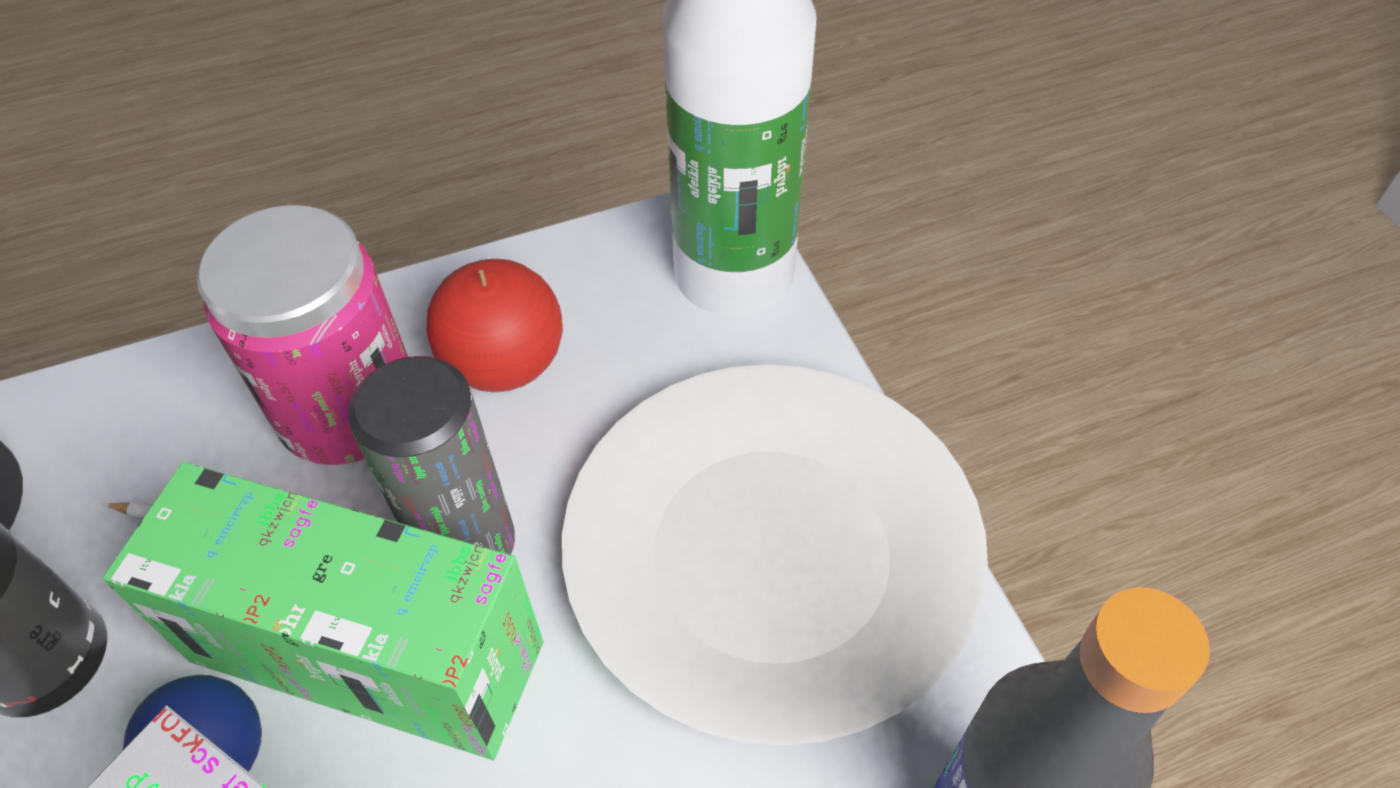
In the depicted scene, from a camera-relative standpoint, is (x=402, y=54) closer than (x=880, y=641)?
No

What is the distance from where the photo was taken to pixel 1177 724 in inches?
47.94

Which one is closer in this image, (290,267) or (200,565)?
(200,565)

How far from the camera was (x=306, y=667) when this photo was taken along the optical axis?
47.6 centimetres

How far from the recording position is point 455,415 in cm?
46.2

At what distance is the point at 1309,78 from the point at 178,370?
74.57 inches

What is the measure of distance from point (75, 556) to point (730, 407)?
358mm

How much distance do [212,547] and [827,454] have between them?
31.1cm

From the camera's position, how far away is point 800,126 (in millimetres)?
566

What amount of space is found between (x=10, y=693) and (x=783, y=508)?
38.0 cm

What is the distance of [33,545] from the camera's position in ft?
1.898

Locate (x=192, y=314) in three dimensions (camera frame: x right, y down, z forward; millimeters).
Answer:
(-742, -116, 1585)

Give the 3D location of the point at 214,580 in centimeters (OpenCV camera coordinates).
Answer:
(-20.6, 7.9, 46.0)

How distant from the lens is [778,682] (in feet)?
1.709

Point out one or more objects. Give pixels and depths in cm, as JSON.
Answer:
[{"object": "box", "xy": [334, 606], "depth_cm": 45.2}, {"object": "plate", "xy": [774, 554], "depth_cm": 56.5}]

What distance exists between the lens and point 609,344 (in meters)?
0.652

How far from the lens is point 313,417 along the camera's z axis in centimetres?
56.1

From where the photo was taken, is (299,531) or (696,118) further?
(696,118)
